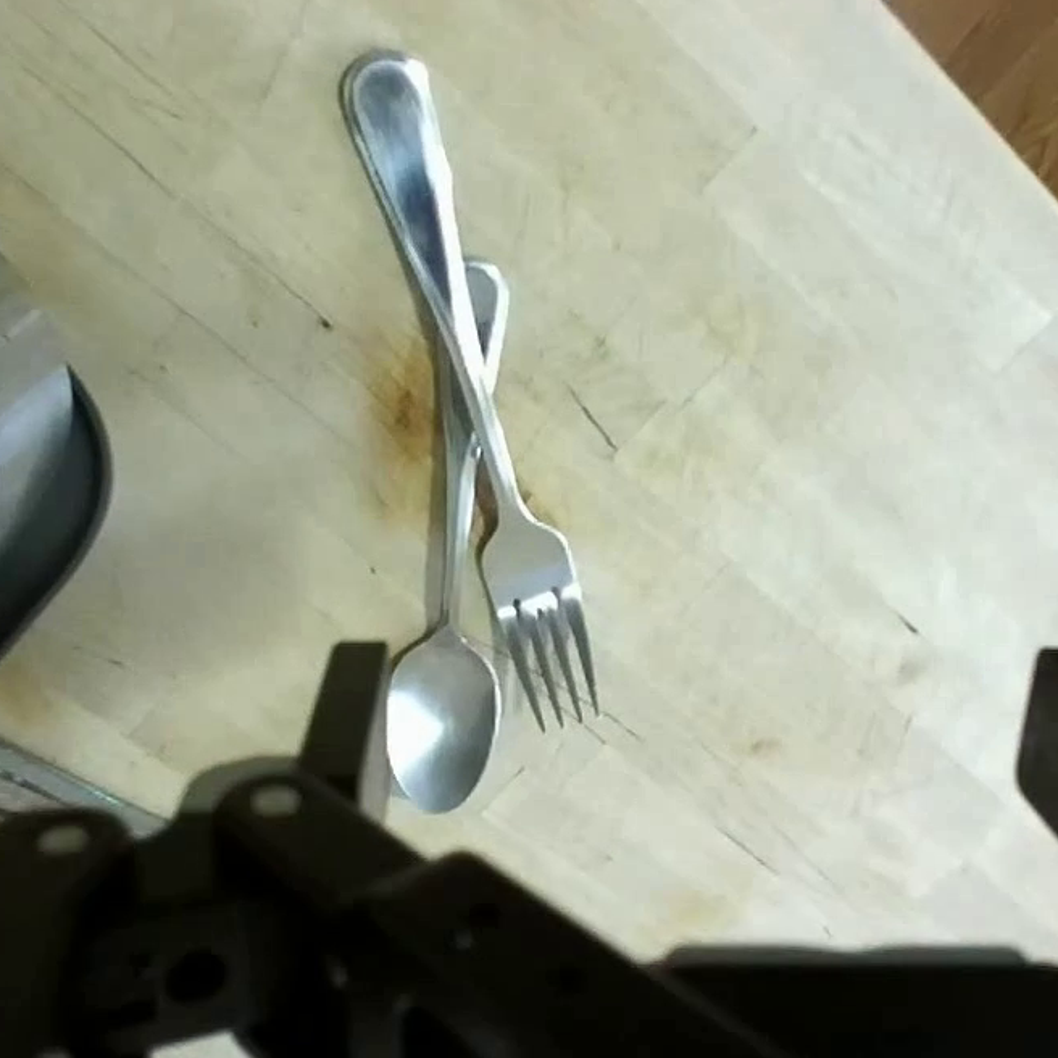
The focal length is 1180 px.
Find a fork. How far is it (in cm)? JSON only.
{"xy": [386, 97], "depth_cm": 30.8}
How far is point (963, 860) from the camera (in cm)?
40.8
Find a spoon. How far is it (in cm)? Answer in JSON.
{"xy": [444, 681], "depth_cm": 36.4}
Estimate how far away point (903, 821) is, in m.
0.401
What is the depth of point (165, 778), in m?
0.374
